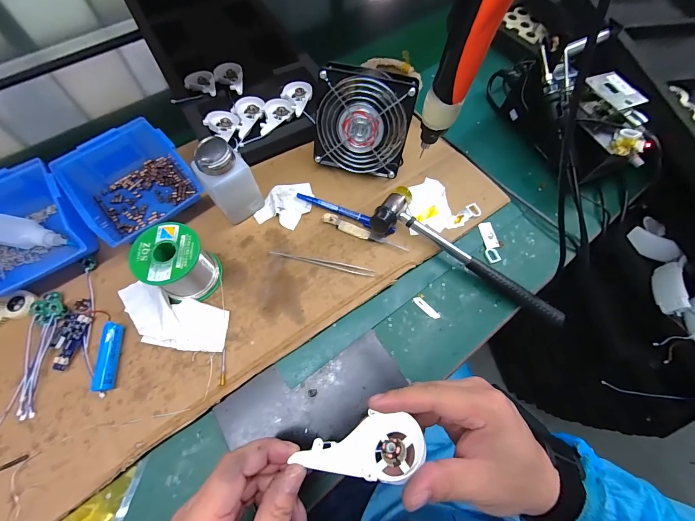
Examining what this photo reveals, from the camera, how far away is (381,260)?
1.301ft

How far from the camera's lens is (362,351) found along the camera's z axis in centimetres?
35.5

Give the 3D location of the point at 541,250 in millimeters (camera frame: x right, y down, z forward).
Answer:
(267, -14, 422)

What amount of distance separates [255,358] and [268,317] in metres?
0.046

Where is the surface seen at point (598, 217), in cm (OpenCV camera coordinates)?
(36.4, -6.2, 44.5)

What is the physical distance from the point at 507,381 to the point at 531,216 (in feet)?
2.629

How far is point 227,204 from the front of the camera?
371mm

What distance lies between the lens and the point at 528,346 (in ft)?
2.637

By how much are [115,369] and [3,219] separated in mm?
243

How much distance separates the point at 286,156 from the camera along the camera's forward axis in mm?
451

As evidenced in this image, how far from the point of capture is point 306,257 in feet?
1.276

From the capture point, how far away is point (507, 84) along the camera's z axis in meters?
0.493

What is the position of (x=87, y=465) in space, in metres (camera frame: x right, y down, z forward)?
(-0.252, 0.199, 0.298)

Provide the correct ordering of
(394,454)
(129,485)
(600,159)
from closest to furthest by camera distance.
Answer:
(394,454), (129,485), (600,159)

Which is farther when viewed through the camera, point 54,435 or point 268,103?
point 268,103

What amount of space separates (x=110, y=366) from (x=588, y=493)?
1.449ft

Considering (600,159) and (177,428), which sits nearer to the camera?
(177,428)

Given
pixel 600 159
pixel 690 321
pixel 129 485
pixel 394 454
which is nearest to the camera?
pixel 394 454

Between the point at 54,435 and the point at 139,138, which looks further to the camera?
the point at 139,138

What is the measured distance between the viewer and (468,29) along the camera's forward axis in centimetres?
23.4

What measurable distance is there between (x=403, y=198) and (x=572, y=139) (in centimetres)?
24.0

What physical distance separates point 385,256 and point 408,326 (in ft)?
0.307

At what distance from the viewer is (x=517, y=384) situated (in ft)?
3.164
